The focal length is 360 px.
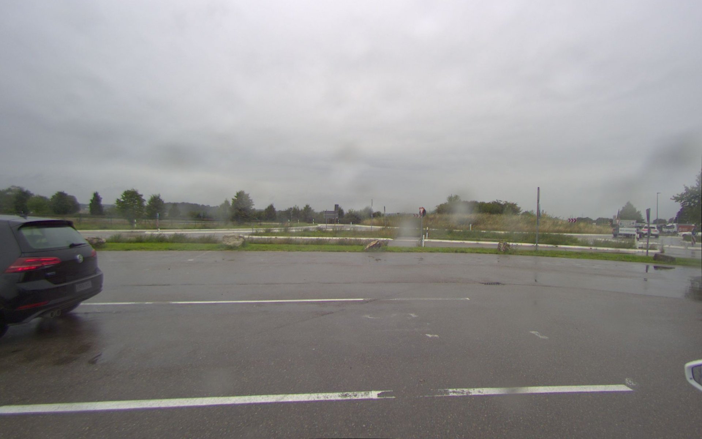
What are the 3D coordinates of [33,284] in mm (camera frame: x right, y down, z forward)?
(-3615, 678, 4068)

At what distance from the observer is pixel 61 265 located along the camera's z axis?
14.3 feet

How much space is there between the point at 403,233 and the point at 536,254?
80.5ft

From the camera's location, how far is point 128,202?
44.7 m

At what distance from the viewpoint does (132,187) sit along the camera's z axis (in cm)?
4563

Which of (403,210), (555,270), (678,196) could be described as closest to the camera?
(555,270)

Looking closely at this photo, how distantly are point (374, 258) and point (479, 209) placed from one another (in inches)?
2087

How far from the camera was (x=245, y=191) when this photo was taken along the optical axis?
59.4 m

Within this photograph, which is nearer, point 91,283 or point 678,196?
point 91,283

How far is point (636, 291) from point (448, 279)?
152 inches

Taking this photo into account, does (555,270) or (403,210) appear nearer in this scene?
(555,270)

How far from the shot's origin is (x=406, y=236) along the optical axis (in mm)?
35433

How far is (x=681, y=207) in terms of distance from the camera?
60.8ft

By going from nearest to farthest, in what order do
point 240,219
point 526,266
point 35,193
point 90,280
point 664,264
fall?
1. point 90,280
2. point 526,266
3. point 664,264
4. point 240,219
5. point 35,193

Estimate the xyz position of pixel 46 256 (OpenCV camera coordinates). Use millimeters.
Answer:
(-3617, 391, 4235)

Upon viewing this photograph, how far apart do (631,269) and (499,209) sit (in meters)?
59.4

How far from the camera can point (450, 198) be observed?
236 feet

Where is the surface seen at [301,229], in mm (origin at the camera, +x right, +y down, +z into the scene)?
(-5477, 745, 37387)

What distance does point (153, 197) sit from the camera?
74427 mm

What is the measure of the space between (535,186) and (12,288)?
1708 centimetres

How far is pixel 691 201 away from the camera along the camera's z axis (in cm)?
1754

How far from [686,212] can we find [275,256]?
19.8m

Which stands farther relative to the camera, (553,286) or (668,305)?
(553,286)
